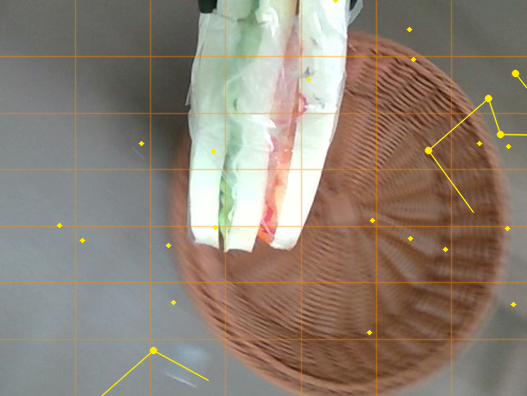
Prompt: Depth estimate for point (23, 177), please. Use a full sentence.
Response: The image puts point (23, 177) at a depth of 0.364 m.

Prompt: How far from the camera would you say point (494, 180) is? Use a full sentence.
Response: Seen from the camera, point (494, 180) lies at a depth of 0.402 m.

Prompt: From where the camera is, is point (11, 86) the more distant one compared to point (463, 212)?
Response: No

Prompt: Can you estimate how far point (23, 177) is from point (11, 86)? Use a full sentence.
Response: Point (23, 177) lies at a distance from point (11, 86) of about 0.073 m.

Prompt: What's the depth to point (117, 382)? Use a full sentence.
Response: From where the picture was taken, point (117, 382) is about 0.375 m away.

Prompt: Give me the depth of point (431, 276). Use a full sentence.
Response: Along the camera's viewing axis, point (431, 276) is 0.425 m out.

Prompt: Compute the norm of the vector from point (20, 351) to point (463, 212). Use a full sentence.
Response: The actual distance between point (20, 351) and point (463, 212) is close to 0.377 m.

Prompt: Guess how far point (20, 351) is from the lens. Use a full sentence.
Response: The scene depth at point (20, 351) is 0.358 m.

